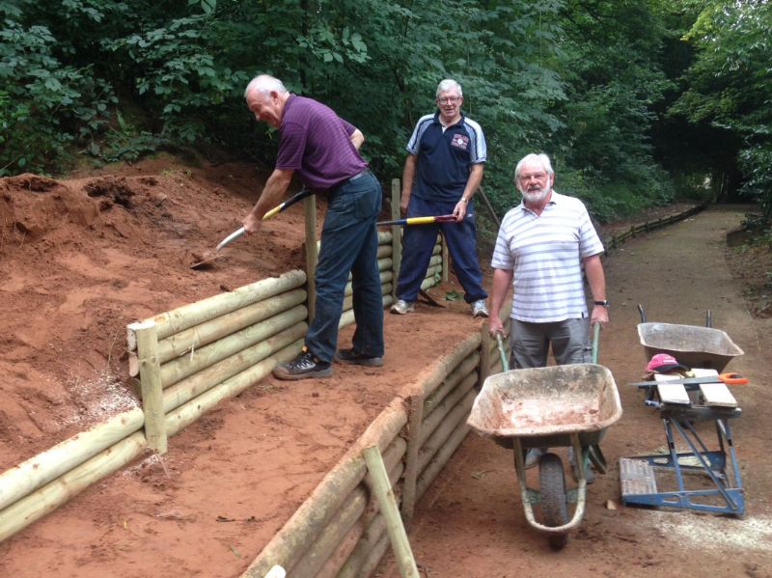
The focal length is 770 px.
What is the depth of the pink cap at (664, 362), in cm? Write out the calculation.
Edge pixels: (646, 368), (687, 368)
True size ≈ 26.1 cm
Size in the image = 687 − 646 = 41 px
Depth = focal length × true size / size in the image = 770 × 26.1 / 41 = 490.2 cm
